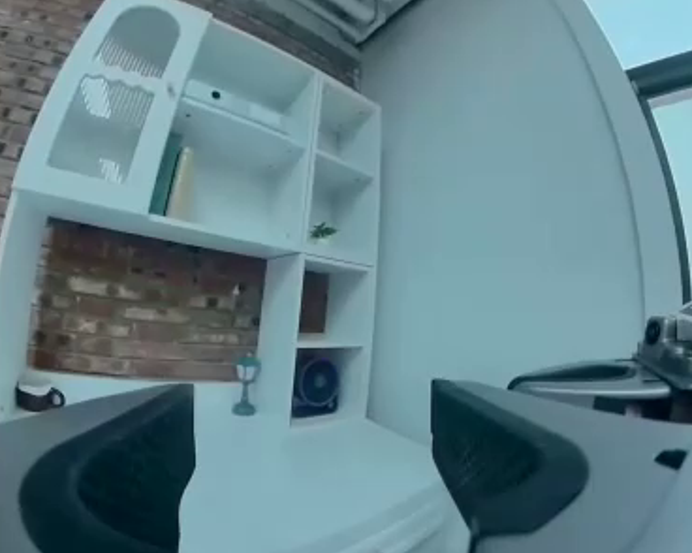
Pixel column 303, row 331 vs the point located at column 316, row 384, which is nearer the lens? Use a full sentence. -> The closer one is the point located at column 316, row 384.
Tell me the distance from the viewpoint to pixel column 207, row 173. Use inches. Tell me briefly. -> It's about 33.7 in away.
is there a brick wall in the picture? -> yes, there's a brick wall behind the white unit.
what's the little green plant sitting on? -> it's sitting on a shelf of the white unit.
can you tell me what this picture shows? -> it shows a white desk and shelf unit against a brick wall, with a few small items on it and dark gripper jaws in the foreground.
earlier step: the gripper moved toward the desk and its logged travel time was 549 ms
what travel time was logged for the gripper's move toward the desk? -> the logged travel time was 549 ms.
